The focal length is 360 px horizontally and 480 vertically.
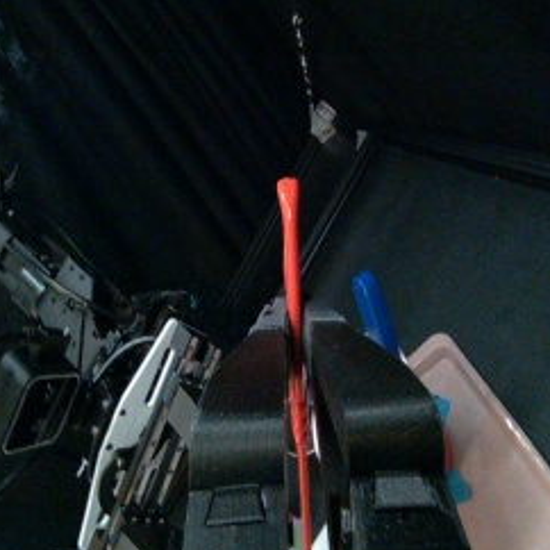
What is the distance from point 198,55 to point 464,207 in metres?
0.476

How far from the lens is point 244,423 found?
0.239 feet

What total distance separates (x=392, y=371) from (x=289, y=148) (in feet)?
2.205

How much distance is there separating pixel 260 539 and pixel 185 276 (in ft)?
2.310

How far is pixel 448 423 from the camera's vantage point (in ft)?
1.130

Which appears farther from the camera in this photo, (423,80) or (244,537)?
(423,80)

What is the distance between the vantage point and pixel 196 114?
0.653 meters

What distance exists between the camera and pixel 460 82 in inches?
14.35

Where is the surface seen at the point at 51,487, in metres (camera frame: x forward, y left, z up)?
(0.744, 0.465, -0.331)

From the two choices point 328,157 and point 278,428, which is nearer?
point 278,428

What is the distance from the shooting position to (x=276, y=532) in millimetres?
66

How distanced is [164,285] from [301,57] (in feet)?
1.383

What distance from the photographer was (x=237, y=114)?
26.33 inches

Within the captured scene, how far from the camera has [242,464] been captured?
7.1 cm

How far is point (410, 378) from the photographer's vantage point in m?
0.081

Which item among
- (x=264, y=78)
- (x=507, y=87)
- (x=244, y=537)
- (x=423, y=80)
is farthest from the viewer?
(x=264, y=78)

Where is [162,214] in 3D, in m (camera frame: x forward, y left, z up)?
(0.696, 0.219, 0.088)

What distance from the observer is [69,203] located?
64.7 cm

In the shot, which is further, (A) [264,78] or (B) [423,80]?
(A) [264,78]

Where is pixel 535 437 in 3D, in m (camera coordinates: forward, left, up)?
(0.289, -0.214, -0.100)

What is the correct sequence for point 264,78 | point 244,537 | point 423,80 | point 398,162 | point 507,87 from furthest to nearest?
point 264,78 > point 398,162 > point 423,80 > point 507,87 > point 244,537

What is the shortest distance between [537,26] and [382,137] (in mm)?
313

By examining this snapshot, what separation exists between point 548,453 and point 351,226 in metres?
0.348
